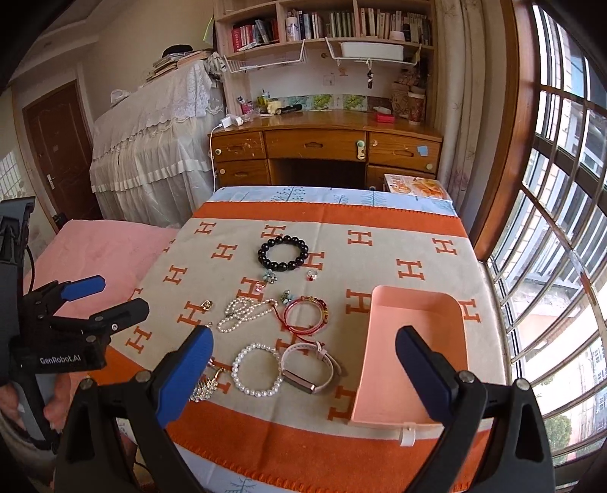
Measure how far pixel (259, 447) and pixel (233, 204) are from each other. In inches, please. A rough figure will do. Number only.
21
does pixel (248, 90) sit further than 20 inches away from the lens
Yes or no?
yes
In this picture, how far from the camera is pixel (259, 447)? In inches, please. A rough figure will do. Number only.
8
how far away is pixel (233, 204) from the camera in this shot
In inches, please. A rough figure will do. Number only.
22
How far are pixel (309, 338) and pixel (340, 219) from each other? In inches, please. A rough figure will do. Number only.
11
